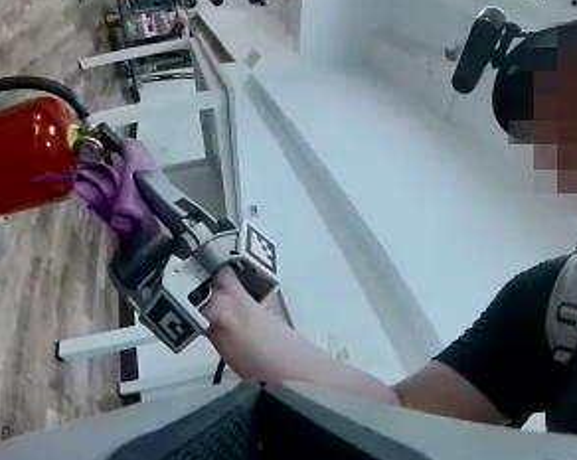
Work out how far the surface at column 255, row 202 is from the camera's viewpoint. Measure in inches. Roughly 79.1 inches.
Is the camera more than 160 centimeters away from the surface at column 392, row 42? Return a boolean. True
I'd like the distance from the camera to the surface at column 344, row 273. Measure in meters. Maybe 1.679 meters.
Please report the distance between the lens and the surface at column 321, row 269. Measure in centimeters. The camera is 168.7 centimeters from the surface at column 321, row 269.
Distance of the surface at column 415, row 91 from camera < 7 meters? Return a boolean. True
